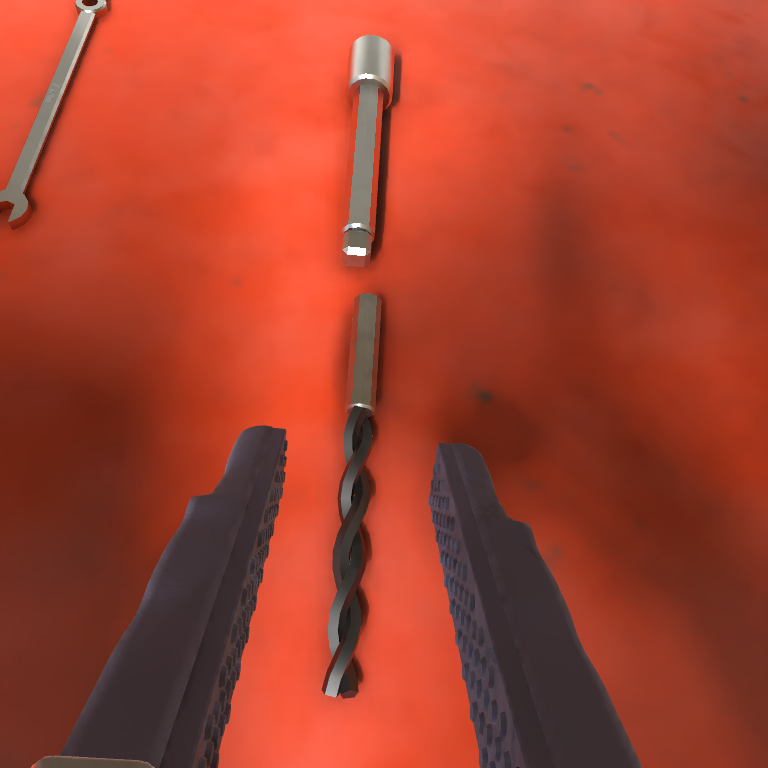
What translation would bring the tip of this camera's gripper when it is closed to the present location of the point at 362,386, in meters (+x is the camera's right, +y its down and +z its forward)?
(-0.001, -0.020, 0.065)

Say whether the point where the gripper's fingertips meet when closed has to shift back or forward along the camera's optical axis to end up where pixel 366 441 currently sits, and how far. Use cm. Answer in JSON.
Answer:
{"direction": "forward", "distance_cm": 5.8}

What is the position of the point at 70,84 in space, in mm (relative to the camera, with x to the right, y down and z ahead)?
(-143, -137, 303)

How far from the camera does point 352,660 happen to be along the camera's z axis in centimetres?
20.0

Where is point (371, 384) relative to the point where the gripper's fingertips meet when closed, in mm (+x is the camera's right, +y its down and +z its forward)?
(2, -20, 67)

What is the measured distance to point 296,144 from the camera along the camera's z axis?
0.981ft

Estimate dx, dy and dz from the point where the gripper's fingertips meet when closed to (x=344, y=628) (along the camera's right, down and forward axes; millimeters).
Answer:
(-6, 52, 31)

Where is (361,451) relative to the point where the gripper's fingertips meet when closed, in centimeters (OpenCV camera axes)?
(-0.1, 0.2, 5.4)

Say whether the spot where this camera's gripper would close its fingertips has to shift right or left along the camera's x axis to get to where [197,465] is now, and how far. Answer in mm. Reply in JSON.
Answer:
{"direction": "left", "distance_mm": 57}

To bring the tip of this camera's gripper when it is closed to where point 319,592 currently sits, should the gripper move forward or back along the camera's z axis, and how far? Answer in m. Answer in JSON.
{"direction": "forward", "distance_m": 0.041}

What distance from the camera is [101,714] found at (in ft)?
0.248

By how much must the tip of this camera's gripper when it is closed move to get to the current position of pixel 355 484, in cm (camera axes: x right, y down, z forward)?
(-0.3, 1.3, 5.3)

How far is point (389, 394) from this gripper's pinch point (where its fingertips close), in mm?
79

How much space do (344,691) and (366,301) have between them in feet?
0.436

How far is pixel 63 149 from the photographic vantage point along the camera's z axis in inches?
11.17

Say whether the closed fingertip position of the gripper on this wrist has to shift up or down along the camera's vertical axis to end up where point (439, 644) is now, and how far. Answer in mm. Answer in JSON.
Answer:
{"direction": "down", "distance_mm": 60}

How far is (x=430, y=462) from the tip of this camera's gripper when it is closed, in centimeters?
7.0

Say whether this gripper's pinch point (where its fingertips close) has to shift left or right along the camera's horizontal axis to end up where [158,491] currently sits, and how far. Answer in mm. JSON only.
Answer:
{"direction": "left", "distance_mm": 68}
